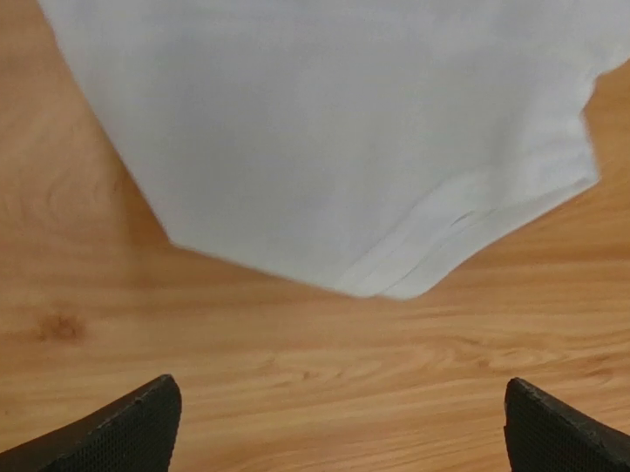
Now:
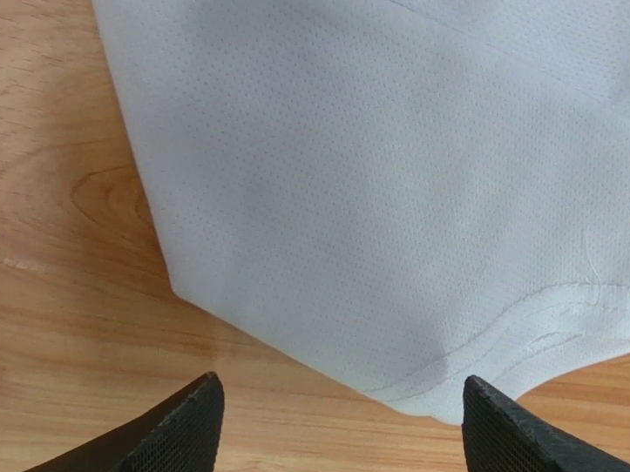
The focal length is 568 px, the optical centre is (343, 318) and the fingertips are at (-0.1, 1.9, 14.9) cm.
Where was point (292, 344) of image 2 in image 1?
[263, 264]
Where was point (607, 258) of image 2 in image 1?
[480, 144]
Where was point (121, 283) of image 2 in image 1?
[148, 246]
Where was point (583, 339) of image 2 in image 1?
[497, 212]
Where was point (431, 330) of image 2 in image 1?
[358, 230]
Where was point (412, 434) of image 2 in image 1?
[386, 318]
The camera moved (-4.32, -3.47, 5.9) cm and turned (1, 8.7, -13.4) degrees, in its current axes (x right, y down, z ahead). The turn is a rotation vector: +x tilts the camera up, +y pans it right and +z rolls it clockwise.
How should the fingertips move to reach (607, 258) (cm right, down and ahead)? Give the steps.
In image 1: (480, 144)
Lens distortion: small
Corrected for the turn = (480, 144) rotated by (-1, -8.7, 13.4) degrees = (425, 185)
Shift in x = 425 - 607 = -182 px
Pixels from centre = 425 - 343 = 82 px
Depth = (focal length * move right - pixels from centre * move ahead) / shift = (568 * (-4.32) - 82 * 5.9) / (-182) = (-2453.76 - 483.8) / (-182) = -2937.56 / (-182) = 16.1 cm
Right of the camera = (x - centre x) * depth / focal length = (607 - 343) * 16.1 / 568 = 7.5 cm
Down from the camera = (y - centre y) * depth / focal length = (258 - 318) * 16.1 / 568 = -1.7 cm
From the fingertips = (right, down, depth) - fingertips = (7.5, -1.7, 16.1) - (-0.1, 1.9, 14.9) = (7.6, -3.6, 1.2) cm
Is that point where the fingertips would close? no
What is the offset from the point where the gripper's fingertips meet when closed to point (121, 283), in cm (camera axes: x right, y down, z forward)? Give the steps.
In image 1: (148, 246)
Lens distortion: small
Corrected for the turn = (148, 246) rotated by (-1, -8.7, 13.4) degrees = (70, 195)
Shift in y = 195 - 283 = -88 px
Pixels from centre = 195 - 318 = -123 px
Depth = (focal length * move down - pixels from centre * move ahead) / shift = (568 * (-3.47) - (-123) * 5.9) / (-88) = (-1970.96 - (-725.7)) / (-88) = -1245.26 / (-88) = 14.2 cm
Right of the camera = (x - centre x) * depth / focal length = (121 - 343) * 14.2 / 568 = -5.5 cm
Down from the camera = (y - centre y) * depth / focal length = (283 - 318) * 14.2 / 568 = -0.9 cm
From the fingertips = (right, down, depth) - fingertips = (-5.5, -0.9, 14.2) - (-0.1, 1.9, 14.9) = (-5.4, -2.8, -0.7) cm
Is that point where the fingertips would close? no
